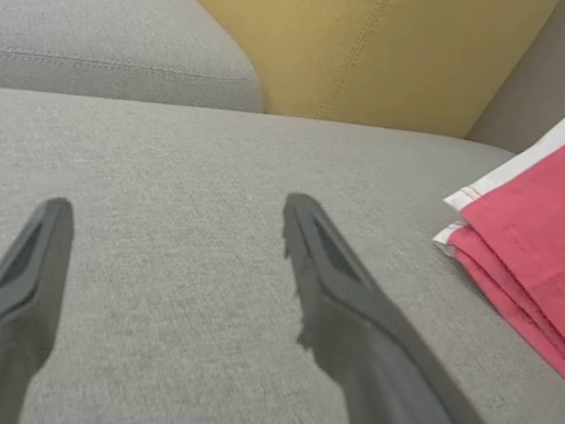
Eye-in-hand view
- What's farther from the viewpoint: the spot at (x=438, y=24) or the spot at (x=371, y=343)? Reply in plain English.
- That's the spot at (x=438, y=24).
- Could you tell me how far apart the spot at (x=438, y=24) and the spot at (x=371, y=343) really are, in cm? Reply in plain English.
- 63.2cm
- Distance, the spot at (x=523, y=179) to the spot at (x=54, y=397), in cm? Reply in plain English.
- That's roughly 30.3cm.
